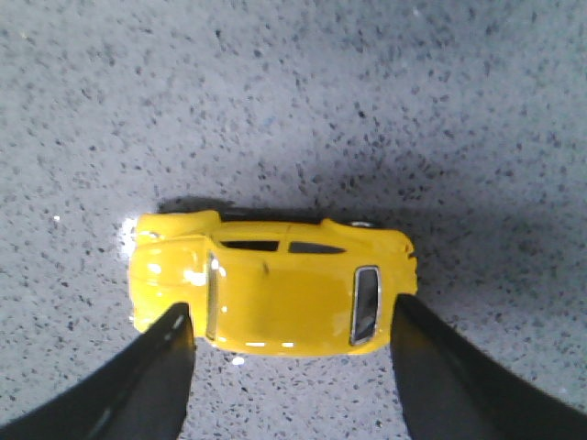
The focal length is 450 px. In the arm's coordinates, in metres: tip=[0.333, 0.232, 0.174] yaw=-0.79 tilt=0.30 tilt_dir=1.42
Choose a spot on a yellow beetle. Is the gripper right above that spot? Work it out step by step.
Yellow beetle: pixel (270, 288)
Where the gripper would land: (310, 305)
Offset right in the image ≈ -0.012 m
Offset up in the image ≈ 0.005 m
Image right, in the arm's axes = (cos(yaw), sin(yaw)) = (cos(-0.79), sin(-0.79)) = (0.704, -0.710)
Image up, in the arm's axes = (-sin(yaw), cos(yaw)) = (0.710, 0.704)
Move = offset right × image right + offset up × image up = -0.012 × (0.704, -0.710) + 0.005 × (0.710, 0.704) = (-0.005, 0.012) m
Goal = tip + move = (0.333, 0.232) + (-0.005, 0.012) = (0.328, 0.244) m
Distance to move = √((-0.005)² + 0.012²) = 0.013 m
Lined up (within 0.02 m)? 0.013 < 0.02, so yes
